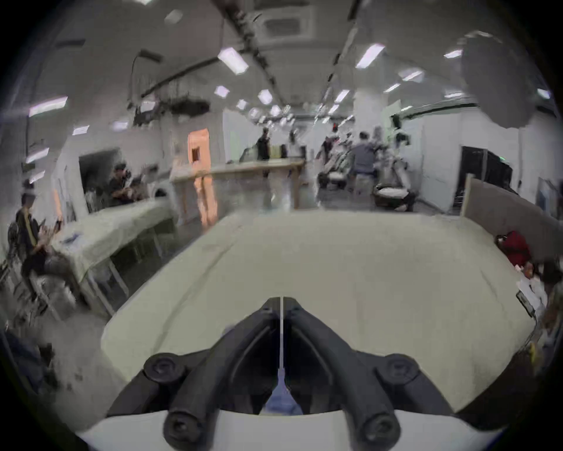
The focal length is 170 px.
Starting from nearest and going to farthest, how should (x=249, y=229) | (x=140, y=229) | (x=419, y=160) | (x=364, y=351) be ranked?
(x=364, y=351) → (x=249, y=229) → (x=140, y=229) → (x=419, y=160)

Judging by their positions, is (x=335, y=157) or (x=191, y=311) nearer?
(x=191, y=311)

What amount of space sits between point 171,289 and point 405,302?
2.493 ft

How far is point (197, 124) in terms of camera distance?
5.848m

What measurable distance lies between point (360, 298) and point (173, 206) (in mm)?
2545

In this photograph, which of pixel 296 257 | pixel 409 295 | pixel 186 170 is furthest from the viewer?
pixel 186 170

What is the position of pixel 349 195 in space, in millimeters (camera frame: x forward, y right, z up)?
(3280, 1416, 651)

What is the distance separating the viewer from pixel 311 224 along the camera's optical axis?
0.937m

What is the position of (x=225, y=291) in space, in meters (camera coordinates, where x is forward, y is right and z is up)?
(0.487, -0.179, -0.208)

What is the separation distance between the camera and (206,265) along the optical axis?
62.3 cm

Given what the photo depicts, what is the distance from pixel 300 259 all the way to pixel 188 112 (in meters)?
7.652

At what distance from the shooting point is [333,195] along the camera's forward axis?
3.327m

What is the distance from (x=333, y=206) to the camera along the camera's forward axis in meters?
2.681

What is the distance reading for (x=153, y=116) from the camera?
4691 millimetres

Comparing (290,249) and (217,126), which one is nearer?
(290,249)

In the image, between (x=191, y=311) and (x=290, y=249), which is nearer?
(x=191, y=311)

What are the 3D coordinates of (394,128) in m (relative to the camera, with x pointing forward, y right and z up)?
(1.933, 1.775, 1.530)

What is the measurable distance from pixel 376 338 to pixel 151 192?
294.2 cm

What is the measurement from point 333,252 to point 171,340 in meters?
0.642

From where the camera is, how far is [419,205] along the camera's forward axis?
2522 mm

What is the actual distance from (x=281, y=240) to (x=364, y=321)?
517 millimetres

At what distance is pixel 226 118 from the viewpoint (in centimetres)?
582.6

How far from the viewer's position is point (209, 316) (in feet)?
1.282
